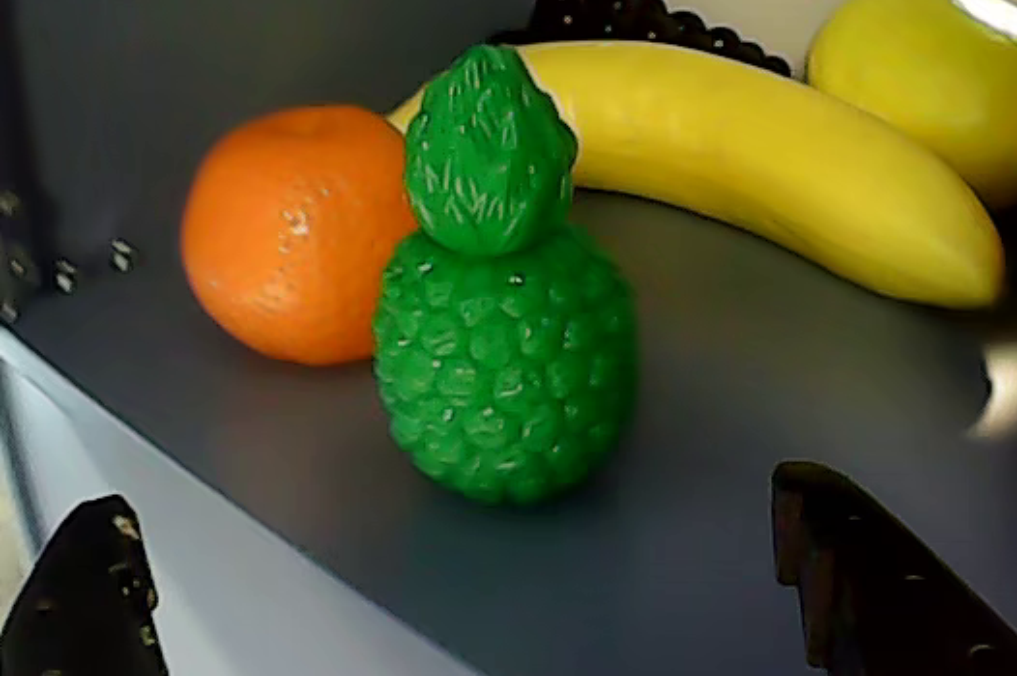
**Suppose a laser rangefinder on the camera measures both. Which reflection returns sooner, the yellow-green fruit at (x=948, y=62) or the green pineapple?
(a) the green pineapple
(b) the yellow-green fruit**
(a)

**Suppose the yellow-green fruit at (x=948, y=62) gets flicked horizontally so it leaves the picture as soon as possible. Does it go right or left?
(a) left
(b) right**
(b)

**After a quarter turn to the left, which edge would the yellow banana be closer to, the bottom or top?
(a) top
(b) bottom**
(a)

**If you stood opposite the camera facing the lens, which side is the yellow banana on, left or right?
(a) right
(b) left**
(b)

**Trimming a strip off just one side edge, which side, left or right, would you crop to cut out the yellow-green fruit at (x=948, y=62) but keep the green pineapple?
(a) left
(b) right**
(b)

